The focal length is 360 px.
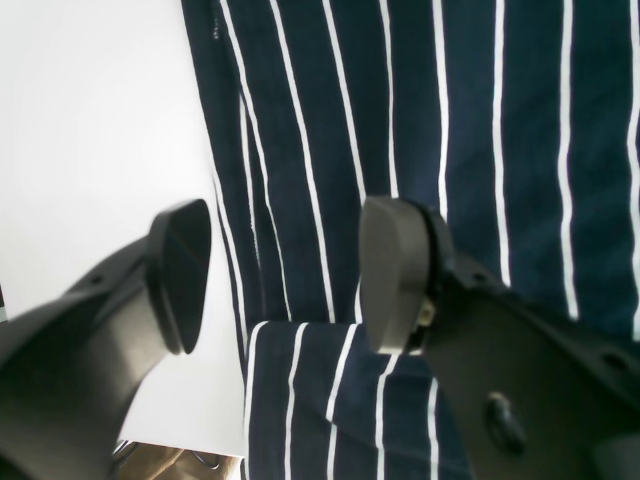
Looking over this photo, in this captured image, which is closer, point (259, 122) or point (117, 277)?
point (117, 277)

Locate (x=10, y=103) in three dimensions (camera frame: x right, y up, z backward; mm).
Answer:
(-232, 102, -254)

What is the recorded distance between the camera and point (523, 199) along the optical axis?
0.599 feet

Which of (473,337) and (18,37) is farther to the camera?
(18,37)

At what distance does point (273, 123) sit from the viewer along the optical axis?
8.15 inches

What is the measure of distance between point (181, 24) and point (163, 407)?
0.857 feet

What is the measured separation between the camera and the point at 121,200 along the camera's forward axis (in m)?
0.242

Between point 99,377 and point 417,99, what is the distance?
177 mm

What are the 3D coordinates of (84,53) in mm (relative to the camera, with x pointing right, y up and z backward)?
(-159, 126, -234)

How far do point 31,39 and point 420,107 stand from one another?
0.273 metres

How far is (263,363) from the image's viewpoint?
224 millimetres

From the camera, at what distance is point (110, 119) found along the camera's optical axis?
0.774ft

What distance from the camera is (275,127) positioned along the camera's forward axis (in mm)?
207

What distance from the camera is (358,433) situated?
0.213 metres

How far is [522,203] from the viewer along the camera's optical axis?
183mm

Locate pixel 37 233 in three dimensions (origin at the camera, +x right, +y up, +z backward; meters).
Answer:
(-0.216, 0.005, -0.261)

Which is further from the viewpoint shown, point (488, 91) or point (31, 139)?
point (31, 139)

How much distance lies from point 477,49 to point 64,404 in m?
0.201

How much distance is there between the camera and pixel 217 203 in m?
0.223

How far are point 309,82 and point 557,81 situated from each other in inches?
4.60

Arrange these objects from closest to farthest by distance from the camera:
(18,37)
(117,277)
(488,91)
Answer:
(117,277) → (488,91) → (18,37)

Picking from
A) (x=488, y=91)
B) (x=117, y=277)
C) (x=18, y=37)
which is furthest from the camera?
(x=18, y=37)

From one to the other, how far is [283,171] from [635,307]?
188 mm
